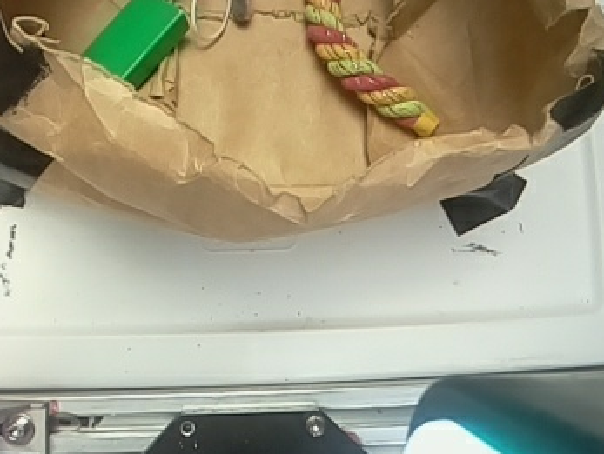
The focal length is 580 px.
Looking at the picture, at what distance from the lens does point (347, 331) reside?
0.295 meters

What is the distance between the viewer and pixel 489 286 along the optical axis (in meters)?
0.309

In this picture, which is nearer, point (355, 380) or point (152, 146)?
point (152, 146)

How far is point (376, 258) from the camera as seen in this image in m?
0.300

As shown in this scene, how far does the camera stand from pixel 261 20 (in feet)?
0.990

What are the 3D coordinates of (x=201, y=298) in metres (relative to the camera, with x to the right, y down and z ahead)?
(-0.049, 0.036, 0.284)

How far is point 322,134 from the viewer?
0.992ft

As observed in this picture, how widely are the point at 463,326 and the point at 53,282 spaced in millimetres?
207

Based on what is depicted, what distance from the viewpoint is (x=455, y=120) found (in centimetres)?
31.3

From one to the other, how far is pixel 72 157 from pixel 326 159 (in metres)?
0.153

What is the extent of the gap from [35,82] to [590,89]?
0.168 meters

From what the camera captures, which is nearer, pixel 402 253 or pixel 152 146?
pixel 152 146

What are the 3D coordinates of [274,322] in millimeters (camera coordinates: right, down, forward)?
(-13, 48, 289)

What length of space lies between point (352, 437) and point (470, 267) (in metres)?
0.103

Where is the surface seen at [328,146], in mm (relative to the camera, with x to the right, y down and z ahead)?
(14, -41, 302)

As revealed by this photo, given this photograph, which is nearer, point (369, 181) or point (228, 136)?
point (369, 181)

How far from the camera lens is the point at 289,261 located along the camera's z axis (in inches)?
11.53

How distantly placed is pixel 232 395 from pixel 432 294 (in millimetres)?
111

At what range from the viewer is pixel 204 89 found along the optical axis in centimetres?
29.1

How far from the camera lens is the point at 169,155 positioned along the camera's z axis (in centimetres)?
16.3

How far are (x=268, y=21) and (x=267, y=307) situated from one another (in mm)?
148
